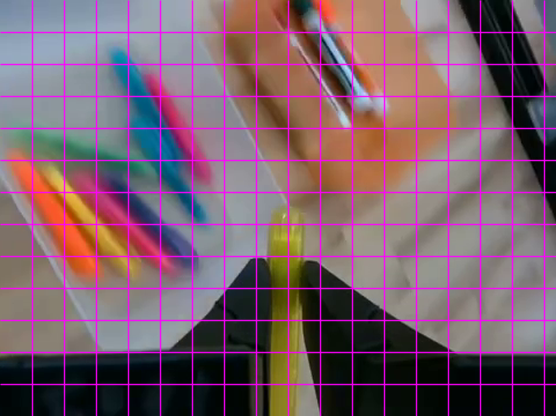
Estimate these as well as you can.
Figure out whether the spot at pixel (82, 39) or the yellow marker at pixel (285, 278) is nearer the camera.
yellow marker at pixel (285, 278)
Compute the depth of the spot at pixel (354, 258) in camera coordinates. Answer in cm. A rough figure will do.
34
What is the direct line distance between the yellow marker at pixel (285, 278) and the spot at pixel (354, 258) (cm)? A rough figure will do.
24
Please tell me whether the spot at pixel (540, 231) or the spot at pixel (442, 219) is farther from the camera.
spot at pixel (540, 231)
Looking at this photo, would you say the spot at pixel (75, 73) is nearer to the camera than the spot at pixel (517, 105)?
Yes.
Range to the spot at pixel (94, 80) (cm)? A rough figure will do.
24
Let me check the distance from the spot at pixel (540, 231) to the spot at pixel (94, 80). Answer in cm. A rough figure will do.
53
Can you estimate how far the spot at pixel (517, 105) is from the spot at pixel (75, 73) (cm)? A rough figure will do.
50
